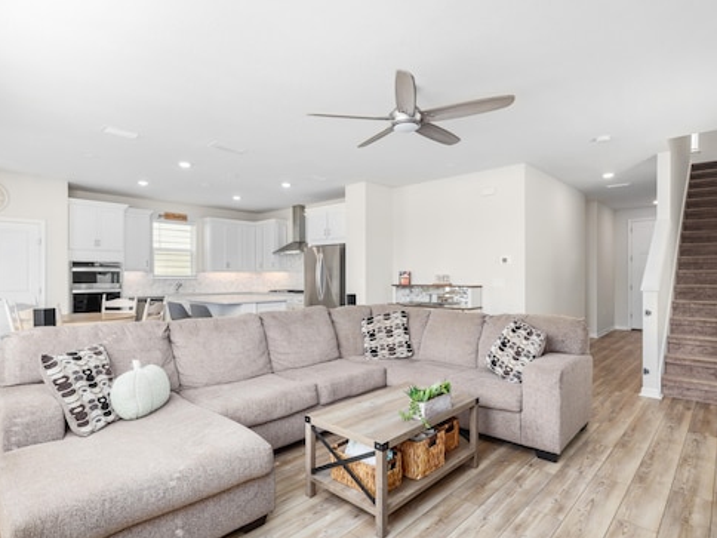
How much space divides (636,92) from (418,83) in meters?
1.66

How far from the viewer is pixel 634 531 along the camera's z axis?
6.65 feet

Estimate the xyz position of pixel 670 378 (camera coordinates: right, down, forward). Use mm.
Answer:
(3133, 1110, 4307)

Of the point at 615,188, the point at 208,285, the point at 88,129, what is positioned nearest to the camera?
the point at 88,129

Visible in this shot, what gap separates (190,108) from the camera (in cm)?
351

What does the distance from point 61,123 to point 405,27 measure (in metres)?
3.23

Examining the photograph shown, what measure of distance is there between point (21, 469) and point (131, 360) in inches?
39.2

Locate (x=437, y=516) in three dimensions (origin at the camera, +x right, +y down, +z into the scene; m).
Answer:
(0.40, 1.26, 2.12)

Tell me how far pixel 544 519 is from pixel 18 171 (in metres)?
6.87

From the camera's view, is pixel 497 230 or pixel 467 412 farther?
pixel 497 230

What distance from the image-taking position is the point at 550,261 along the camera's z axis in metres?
6.07

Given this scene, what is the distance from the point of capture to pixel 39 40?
2.48m

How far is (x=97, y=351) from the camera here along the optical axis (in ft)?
7.94

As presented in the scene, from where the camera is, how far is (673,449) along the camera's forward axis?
2983 millimetres

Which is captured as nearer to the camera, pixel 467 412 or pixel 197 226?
pixel 467 412

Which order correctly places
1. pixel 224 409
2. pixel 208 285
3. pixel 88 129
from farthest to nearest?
pixel 208 285 > pixel 88 129 > pixel 224 409

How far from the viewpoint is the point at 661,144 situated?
15.1ft

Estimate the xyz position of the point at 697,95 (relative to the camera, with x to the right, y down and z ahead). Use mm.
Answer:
(2578, -1316, 3364)

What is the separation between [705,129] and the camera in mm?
4149

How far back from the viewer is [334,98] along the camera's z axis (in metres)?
3.33

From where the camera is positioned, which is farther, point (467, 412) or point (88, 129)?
point (88, 129)

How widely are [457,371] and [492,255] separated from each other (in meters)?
2.68

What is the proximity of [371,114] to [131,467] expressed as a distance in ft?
10.00
